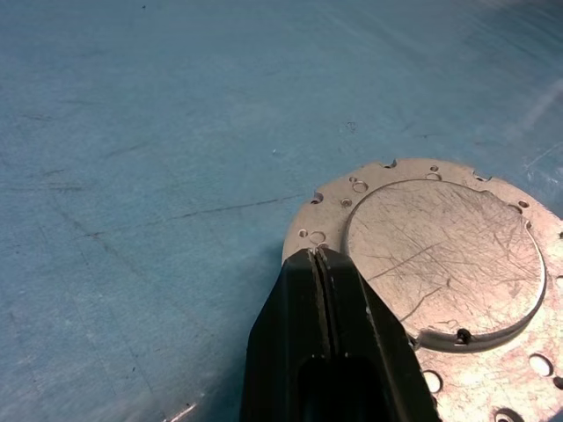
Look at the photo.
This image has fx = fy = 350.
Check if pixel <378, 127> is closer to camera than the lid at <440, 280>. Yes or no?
No.
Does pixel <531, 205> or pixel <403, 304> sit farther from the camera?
Pixel <531, 205>.
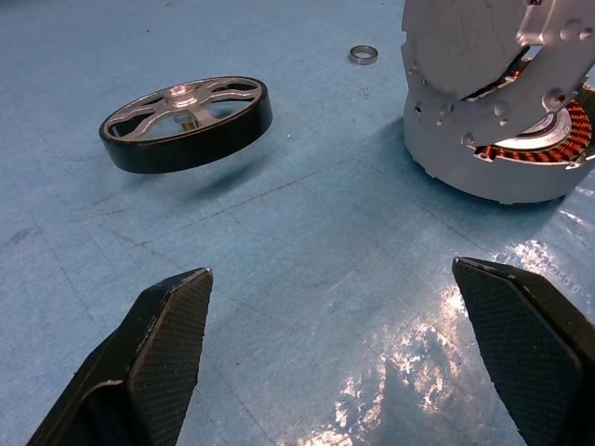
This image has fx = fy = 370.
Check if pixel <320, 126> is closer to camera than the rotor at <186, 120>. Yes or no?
No.
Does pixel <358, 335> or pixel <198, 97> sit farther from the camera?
Pixel <198, 97>.
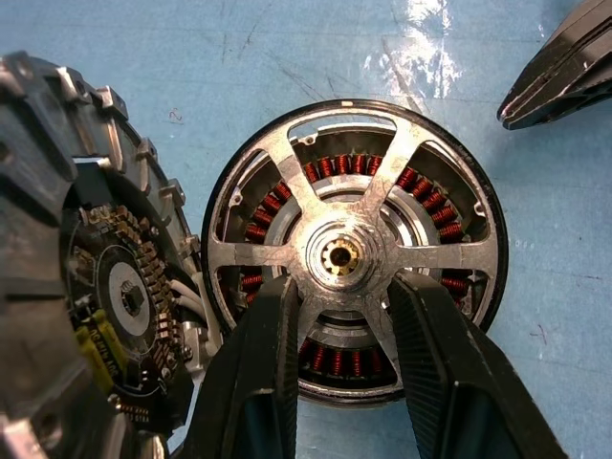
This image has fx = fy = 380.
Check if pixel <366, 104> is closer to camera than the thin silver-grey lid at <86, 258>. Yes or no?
No.
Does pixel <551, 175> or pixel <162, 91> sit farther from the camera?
Pixel <162, 91>.
